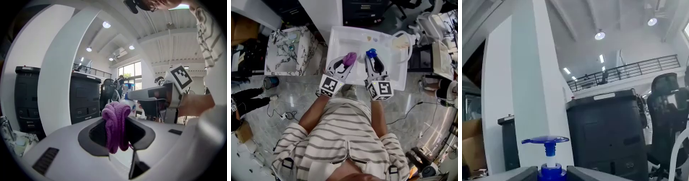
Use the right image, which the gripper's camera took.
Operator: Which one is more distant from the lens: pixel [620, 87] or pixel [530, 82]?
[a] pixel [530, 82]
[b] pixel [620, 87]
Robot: [b]
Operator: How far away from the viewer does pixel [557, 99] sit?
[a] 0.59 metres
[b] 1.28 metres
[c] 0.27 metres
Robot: [a]
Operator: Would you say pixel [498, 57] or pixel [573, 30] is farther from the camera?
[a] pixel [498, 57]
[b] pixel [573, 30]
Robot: [b]
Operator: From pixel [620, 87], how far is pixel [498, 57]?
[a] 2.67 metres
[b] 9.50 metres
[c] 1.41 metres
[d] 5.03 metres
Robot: [d]
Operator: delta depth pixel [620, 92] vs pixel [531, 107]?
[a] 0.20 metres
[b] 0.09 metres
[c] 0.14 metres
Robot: [a]
